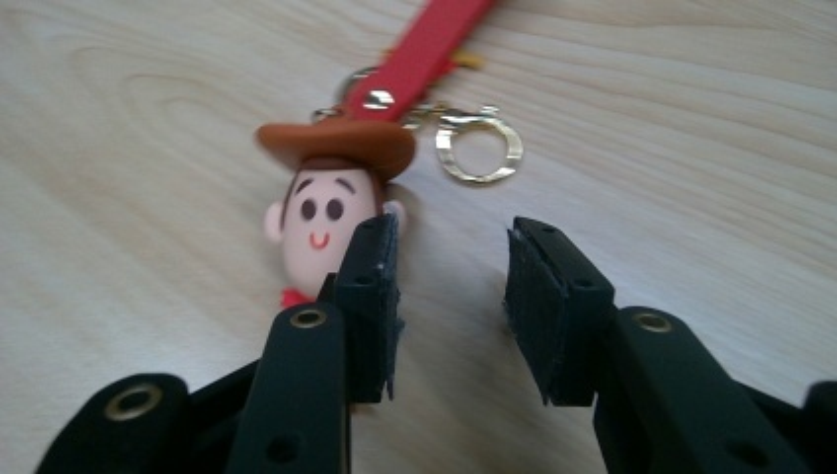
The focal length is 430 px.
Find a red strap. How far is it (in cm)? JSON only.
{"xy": [417, 64], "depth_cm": 13.4}
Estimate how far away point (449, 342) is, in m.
0.11
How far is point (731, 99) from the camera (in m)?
0.13
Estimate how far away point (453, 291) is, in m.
0.11
